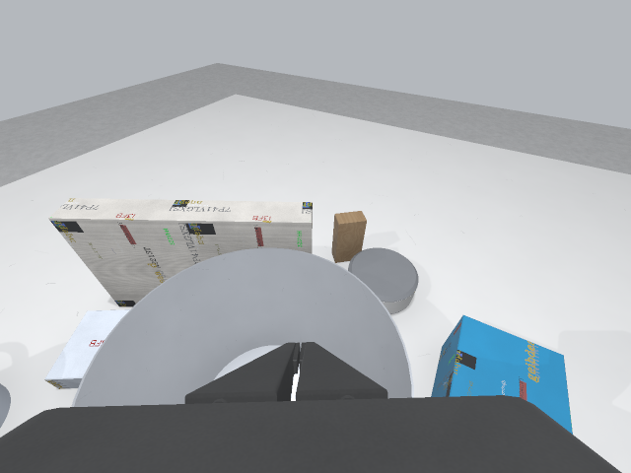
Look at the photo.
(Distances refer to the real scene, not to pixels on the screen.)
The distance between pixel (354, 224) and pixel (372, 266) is 5.7 cm.
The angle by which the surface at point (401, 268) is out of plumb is 90°.
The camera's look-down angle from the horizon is 43°.
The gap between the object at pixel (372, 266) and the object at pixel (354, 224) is 1.0 cm.
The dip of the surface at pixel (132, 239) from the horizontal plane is 90°.
